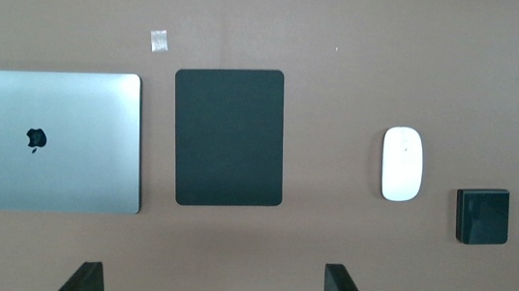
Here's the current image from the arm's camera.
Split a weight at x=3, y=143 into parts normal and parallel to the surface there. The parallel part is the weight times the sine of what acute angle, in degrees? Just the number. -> 1
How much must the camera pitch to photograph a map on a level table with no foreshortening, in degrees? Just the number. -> 7
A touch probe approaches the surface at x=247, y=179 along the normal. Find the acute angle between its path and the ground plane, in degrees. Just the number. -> 90
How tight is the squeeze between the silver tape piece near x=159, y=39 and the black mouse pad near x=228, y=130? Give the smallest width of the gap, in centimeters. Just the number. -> 3.6
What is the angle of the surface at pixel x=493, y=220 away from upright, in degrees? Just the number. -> 90
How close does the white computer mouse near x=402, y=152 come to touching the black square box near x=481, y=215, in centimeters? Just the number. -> 6.5
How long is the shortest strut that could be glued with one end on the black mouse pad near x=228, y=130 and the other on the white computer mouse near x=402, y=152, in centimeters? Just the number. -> 14.7
